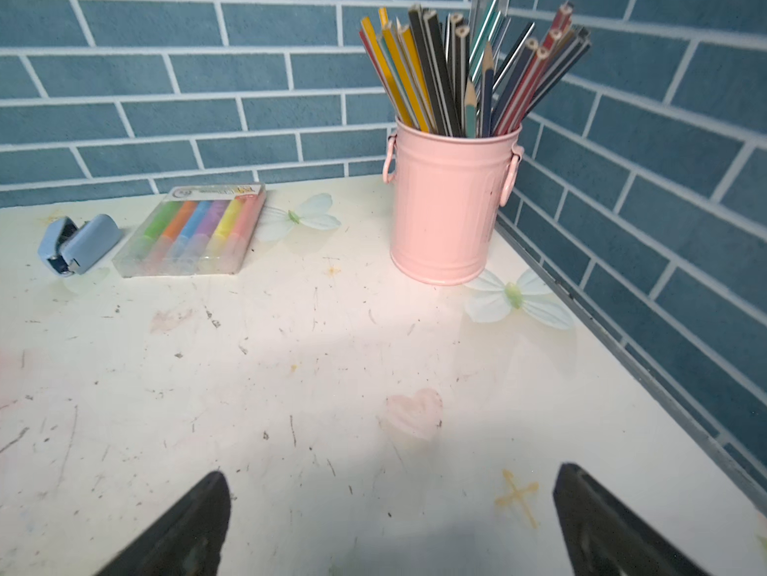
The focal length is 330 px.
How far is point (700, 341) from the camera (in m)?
0.250
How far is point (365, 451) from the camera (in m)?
0.190
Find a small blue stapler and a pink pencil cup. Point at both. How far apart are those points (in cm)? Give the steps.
Small blue stapler: at (78, 244), depth ≈ 28.8 cm
Pink pencil cup: at (449, 204), depth ≈ 25.2 cm
Difference across the image ≈ 31.5 cm
Depth difference = 28.8 - 25.2 = 3.6 cm
Distance = √(difference across the image² + depth difference²) = √(31.5² + 3.6²) = 31.7 cm
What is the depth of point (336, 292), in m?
0.286
